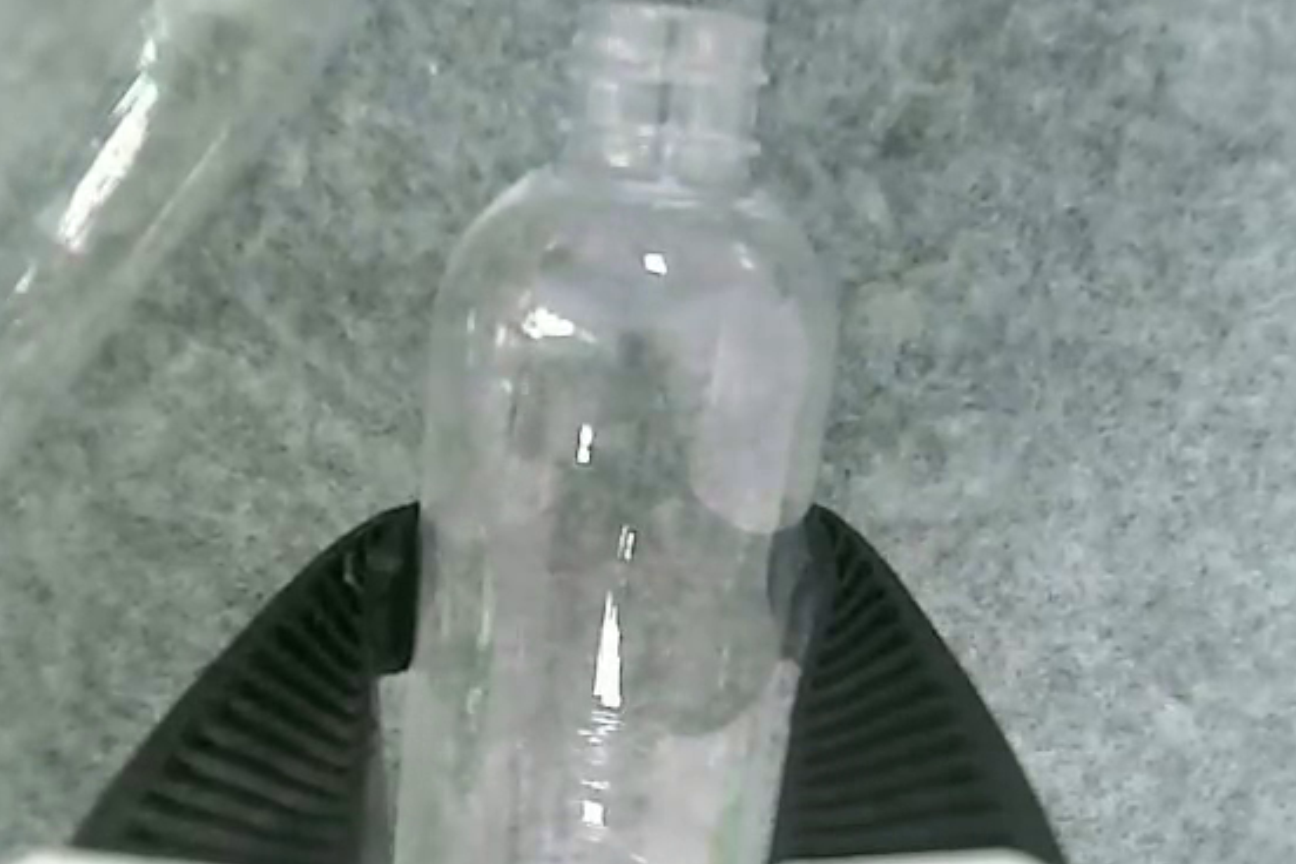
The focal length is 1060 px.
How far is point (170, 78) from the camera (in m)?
0.111
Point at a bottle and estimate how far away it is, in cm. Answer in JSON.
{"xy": [635, 358], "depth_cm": 11.6}
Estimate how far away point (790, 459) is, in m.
0.124
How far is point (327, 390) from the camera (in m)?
0.123
